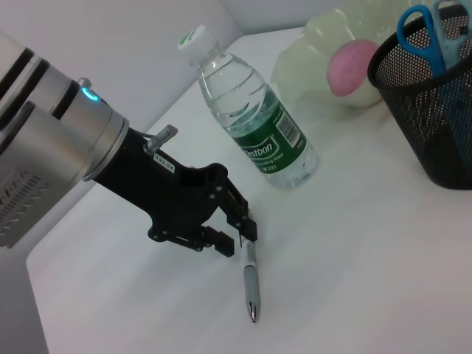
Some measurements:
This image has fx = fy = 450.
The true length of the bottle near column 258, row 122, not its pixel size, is 181 mm.
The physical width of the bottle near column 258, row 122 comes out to 58 mm.
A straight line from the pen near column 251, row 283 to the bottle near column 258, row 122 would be 145 mm long.
